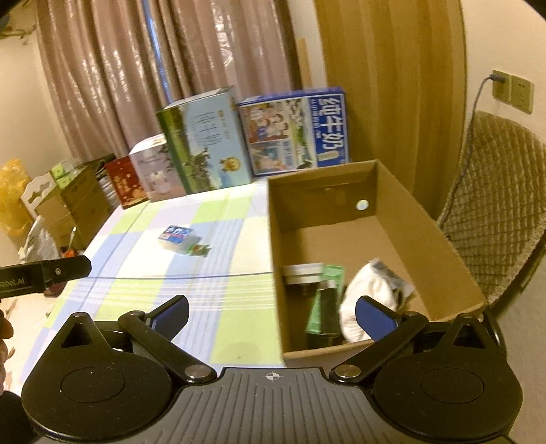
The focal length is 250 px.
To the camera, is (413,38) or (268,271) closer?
(268,271)

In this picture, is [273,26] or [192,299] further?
[273,26]

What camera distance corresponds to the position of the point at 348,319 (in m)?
0.284

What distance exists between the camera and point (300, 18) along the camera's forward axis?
2.435 ft

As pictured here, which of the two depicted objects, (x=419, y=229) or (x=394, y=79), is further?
(x=394, y=79)

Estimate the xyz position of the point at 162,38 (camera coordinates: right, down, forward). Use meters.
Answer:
(-0.644, -1.155, 1.052)

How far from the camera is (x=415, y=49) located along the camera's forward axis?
1.690ft

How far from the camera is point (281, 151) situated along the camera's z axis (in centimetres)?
67.5

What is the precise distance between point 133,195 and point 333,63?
0.730 metres

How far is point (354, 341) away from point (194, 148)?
59.3 cm

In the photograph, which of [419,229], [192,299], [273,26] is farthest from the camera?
[273,26]

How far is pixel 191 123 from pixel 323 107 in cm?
33.6

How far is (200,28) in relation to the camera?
1072mm

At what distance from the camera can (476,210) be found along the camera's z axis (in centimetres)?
59.1

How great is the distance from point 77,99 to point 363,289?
210.6 centimetres

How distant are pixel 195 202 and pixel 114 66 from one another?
4.432ft

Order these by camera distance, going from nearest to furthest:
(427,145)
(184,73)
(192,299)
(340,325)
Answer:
(340,325) → (192,299) → (427,145) → (184,73)

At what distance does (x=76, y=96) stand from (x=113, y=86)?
0.401 meters

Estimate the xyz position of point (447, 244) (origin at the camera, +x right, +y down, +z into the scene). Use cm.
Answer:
(20.5, 0.9, 25.0)

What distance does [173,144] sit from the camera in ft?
2.043

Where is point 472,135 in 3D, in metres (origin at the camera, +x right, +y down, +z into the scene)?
(0.604, -0.305, 0.553)

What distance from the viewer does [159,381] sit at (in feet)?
0.163

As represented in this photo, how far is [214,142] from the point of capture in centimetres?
62.7
